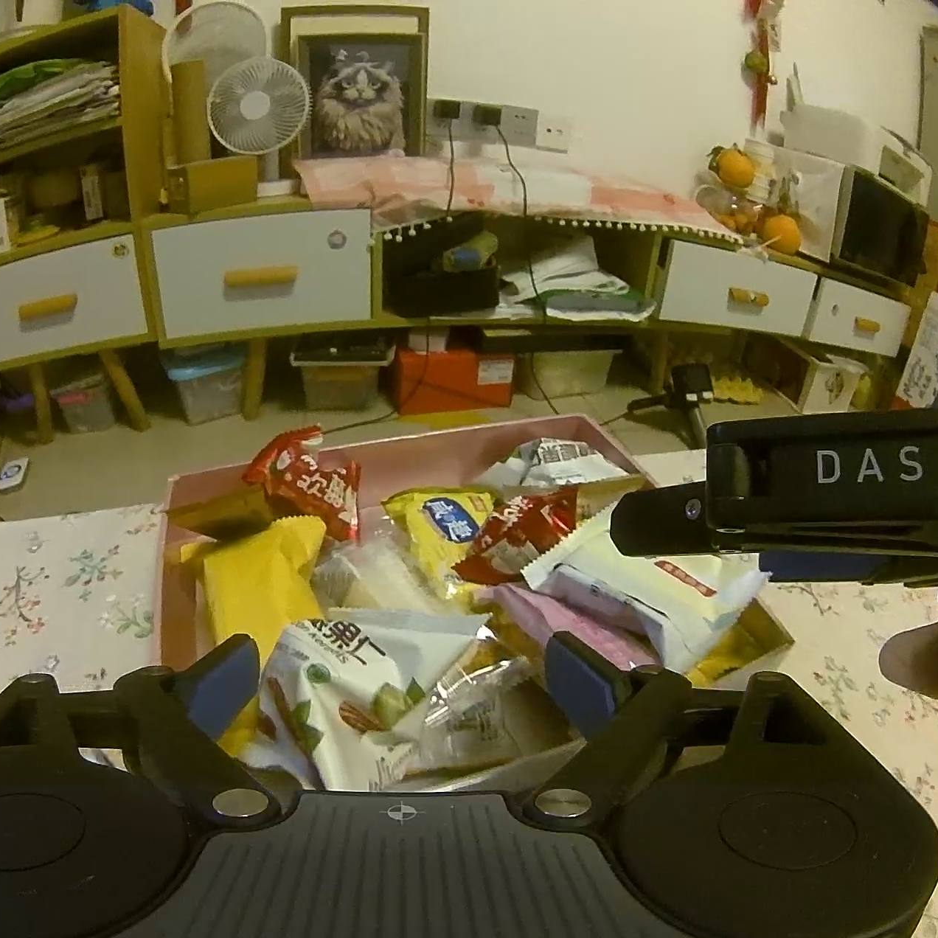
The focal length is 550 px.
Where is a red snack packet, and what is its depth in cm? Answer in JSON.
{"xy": [290, 474], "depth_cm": 26.7}
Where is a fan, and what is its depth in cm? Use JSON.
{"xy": [256, 108], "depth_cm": 73.5}
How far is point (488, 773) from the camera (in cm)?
15.5
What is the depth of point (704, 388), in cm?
93.7
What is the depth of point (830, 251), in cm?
88.2
